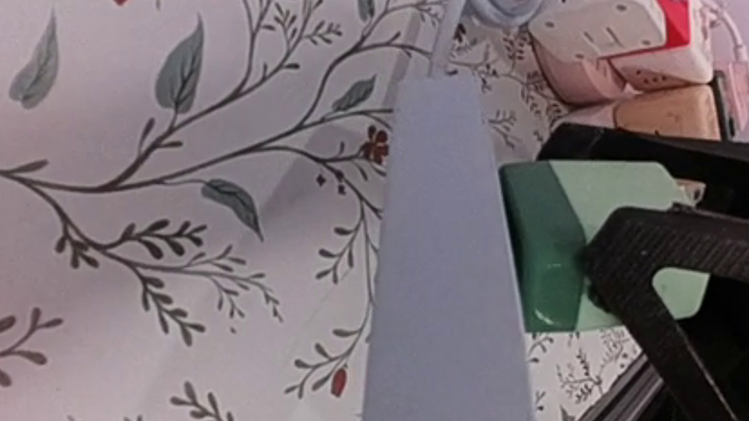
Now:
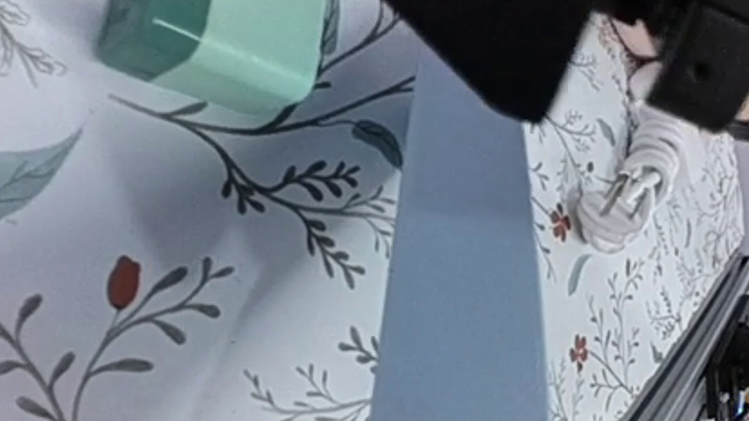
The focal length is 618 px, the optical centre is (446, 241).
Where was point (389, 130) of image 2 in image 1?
[245, 190]
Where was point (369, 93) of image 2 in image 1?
[226, 152]
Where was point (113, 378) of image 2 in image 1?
out of view
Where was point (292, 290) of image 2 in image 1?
[122, 343]
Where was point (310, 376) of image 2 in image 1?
out of view
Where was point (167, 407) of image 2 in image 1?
out of view
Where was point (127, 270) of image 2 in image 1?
out of view
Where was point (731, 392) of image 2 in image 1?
out of view
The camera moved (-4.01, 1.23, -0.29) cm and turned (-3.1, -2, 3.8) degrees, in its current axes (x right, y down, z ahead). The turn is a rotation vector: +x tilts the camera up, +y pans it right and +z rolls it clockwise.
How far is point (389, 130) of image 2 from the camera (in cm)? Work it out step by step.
Match in image 1: (245, 190)
Lens distortion: too large to triangulate
Depth by eye ≈ 19.1 cm
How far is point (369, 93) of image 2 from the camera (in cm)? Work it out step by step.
Match in image 1: (226, 152)
Lens distortion: too large to triangulate
Depth by eye ≈ 18.4 cm
